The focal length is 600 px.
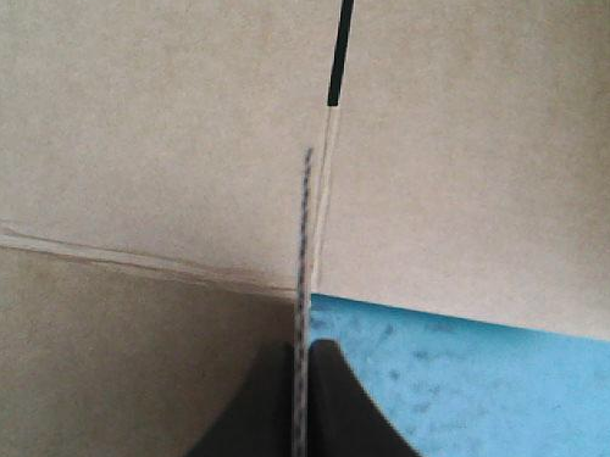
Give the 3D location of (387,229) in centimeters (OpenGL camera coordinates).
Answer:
(2.8, 0.0, -20.8)

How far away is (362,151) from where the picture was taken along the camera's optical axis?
0.694ft

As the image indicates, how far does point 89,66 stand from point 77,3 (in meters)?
0.023

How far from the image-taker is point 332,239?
20.3cm

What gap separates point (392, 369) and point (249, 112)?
99mm

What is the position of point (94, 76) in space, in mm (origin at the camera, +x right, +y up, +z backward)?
(-69, 50, -196)

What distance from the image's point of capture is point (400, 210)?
211 millimetres

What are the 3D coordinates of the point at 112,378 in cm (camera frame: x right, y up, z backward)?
(-5.6, -4.4, -17.7)

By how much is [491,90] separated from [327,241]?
8.7 centimetres

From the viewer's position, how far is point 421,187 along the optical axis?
0.702 feet

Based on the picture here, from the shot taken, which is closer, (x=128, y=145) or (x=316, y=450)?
(x=316, y=450)

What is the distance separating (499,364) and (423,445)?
3.9cm

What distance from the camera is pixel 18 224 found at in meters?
0.182

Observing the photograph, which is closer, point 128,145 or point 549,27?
point 128,145

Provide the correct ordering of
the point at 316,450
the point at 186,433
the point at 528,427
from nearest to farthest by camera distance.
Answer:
the point at 316,450
the point at 186,433
the point at 528,427

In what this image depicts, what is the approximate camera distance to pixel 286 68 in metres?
0.211

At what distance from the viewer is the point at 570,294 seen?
219mm

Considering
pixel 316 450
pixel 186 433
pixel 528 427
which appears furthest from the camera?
pixel 528 427

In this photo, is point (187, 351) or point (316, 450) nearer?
point (316, 450)

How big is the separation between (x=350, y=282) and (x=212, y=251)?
0.047 meters

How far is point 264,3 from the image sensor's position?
21.4cm

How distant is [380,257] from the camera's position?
0.206 meters
